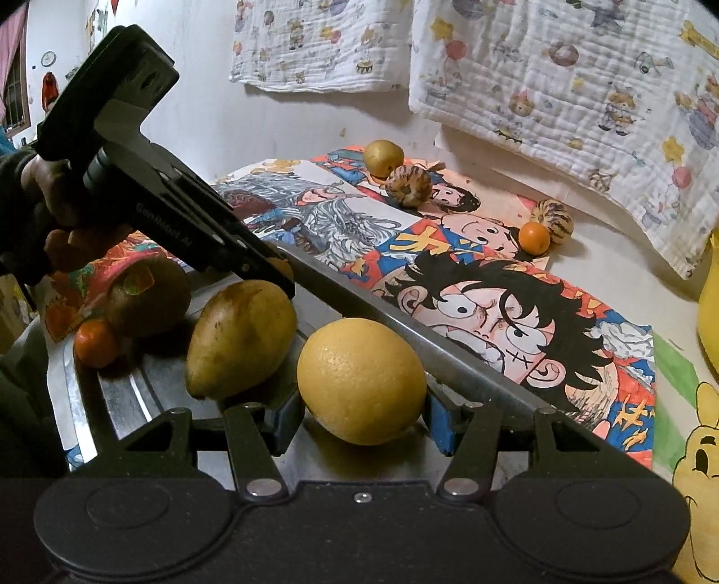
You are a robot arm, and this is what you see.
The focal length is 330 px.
Between the sticker at (139, 282) and the lemon at (362, 381), which is further from where the shot was taken?
(1) the lemon
(2) the sticker
(2)
Between the point at (307, 30) and the small orange at (95, 342), which is further from where the shot was taken?
(1) the point at (307, 30)
(2) the small orange at (95, 342)
(1)
Between the point at (499, 204) and the point at (530, 556), which is further from where the shot was taken?
(1) the point at (530, 556)
(2) the point at (499, 204)
(2)
Between the point at (505, 182) and the point at (570, 119), which is further from where the shot was taken?
(1) the point at (505, 182)
(2) the point at (570, 119)
(1)
Tell me the distance between the small orange at (95, 342) and the sticker at (139, 282).
(1) 5.0 cm
(2) 7.7 cm
(3) 11.6 cm
(1)
Could you estimate how far the point at (308, 314) is from the camera?
(1) 39.3 cm
(2) 22.8 cm
(3) 13.3 cm
(4) 67.8 cm
(2)
The point at (88, 290) is how far from the camera?
(1) 15.4 cm
(2) 6.3 cm
(3) 24.1 cm
(4) 9.8 cm
(3)
